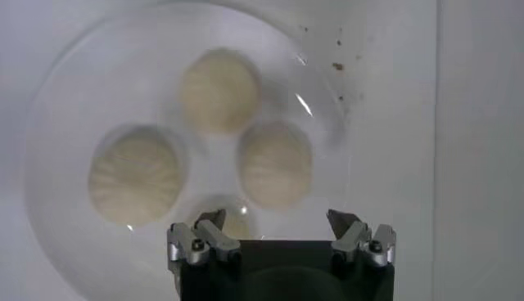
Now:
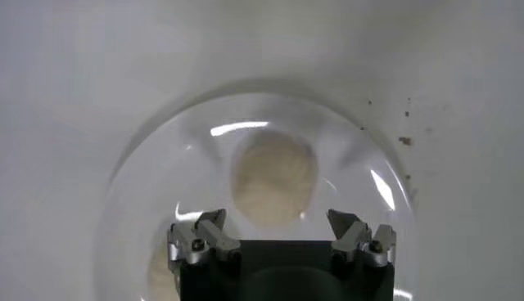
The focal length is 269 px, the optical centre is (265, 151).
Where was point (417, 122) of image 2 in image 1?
[348, 49]
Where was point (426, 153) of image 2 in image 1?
[356, 78]
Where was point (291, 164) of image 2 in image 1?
[233, 84]
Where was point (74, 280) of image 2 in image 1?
out of view
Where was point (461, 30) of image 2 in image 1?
out of view
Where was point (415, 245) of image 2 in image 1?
[347, 159]
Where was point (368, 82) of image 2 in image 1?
[304, 9]
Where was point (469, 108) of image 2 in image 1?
[391, 39]
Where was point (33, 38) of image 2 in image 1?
out of view
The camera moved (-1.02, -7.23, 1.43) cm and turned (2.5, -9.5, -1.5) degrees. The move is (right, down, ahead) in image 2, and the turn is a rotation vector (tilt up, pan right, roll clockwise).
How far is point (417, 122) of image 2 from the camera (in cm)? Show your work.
In image 1: (348, 49)
Lens distortion: small
Without the rotation = (348, 49) rotated by (-2.5, 9.5, 1.5) degrees = (401, 59)
Shift in y = 59 - 122 = -63 px
Pixels from centre = 59 - 151 = -92 px
Depth = (focal length * move down - pixels from centre * move ahead) / shift = (269 * (-7.23) - (-92) * 1.43) / (-63) = (-1944.87 - (-131.56)) / (-63) = -1813.31 / (-63) = 28.8 cm
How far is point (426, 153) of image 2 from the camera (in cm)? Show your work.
In image 1: (356, 78)
Lens distortion: small
Without the rotation = (356, 78) rotated by (-2.5, 9.5, 1.5) degrees = (410, 89)
Shift in y = 89 - 153 = -64 px
Pixels from centre = 89 - 151 = -62 px
Depth = (focal length * move down - pixels from centre * move ahead) / shift = (269 * (-7.23) - (-62) * 1.43) / (-64) = (-1944.87 - (-88.66)) / (-64) = -1856.21 / (-64) = 29.0 cm
